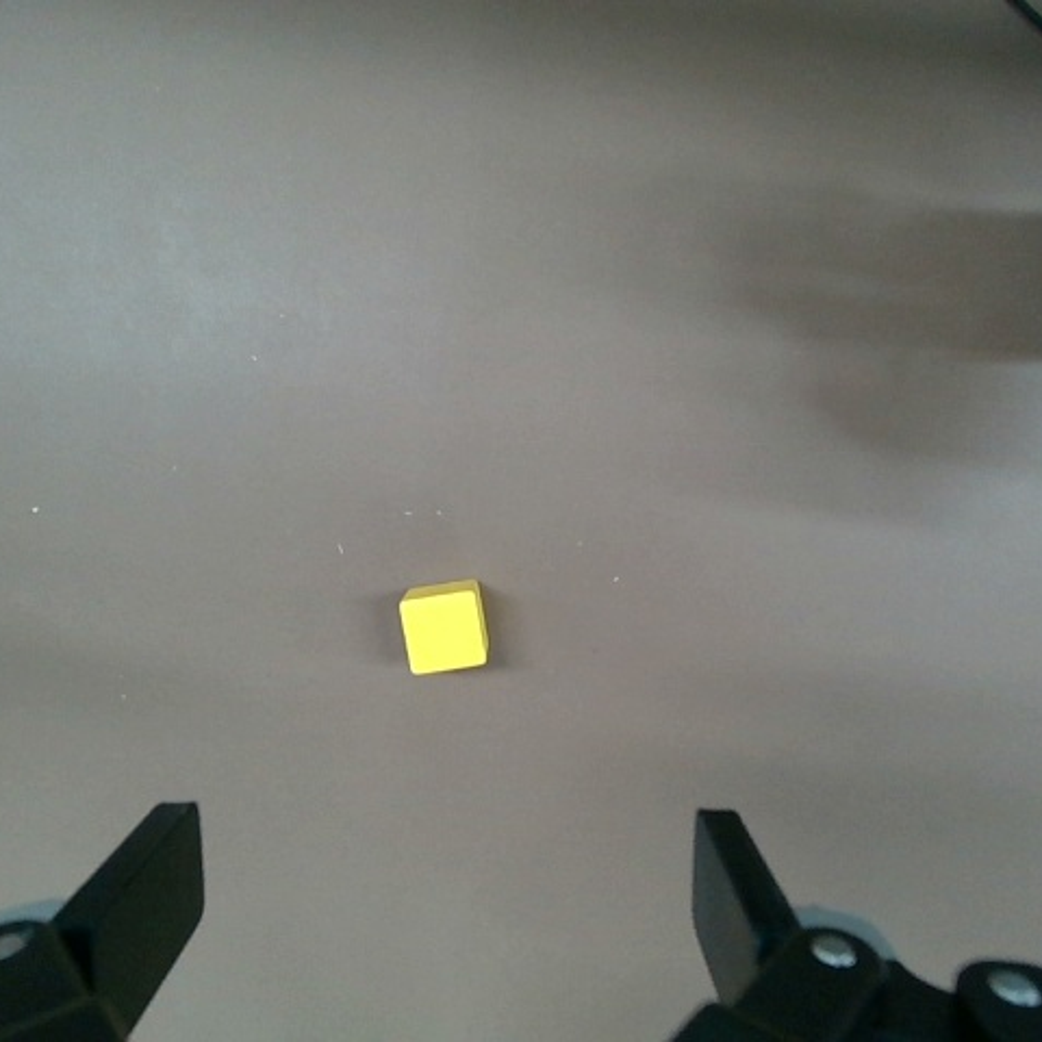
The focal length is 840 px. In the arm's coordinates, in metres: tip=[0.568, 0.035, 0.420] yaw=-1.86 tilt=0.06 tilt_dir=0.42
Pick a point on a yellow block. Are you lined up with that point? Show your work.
Yellow block: at (441, 617)
Where the gripper would land: (514, 568)
Error right in the picture ≈ -0.047 m
Error up in the picture ≈ -0.025 m
Picture right, in the arm's axes = (cos(yaw), sin(yaw)) = (cos(-1.86), sin(-1.86)) = (-0.285, -0.958)
Picture up, in the arm's axes = (-sin(yaw), cos(yaw)) = (0.958, -0.285)
Move = error right · picture right + error up · picture up = -0.047 · (-0.285, -0.958) + (-0.025) · (0.958, -0.285) = (-0.011, 0.052) m
New position = tip + move = (0.568, 0.035) + (-0.011, 0.052) = (0.557, 0.087) m
Length of the move = √((-0.011)² + 0.052²) = 0.053 m
Lined up (within 0.02 m)? 0.053 ≥ 0.02, so no
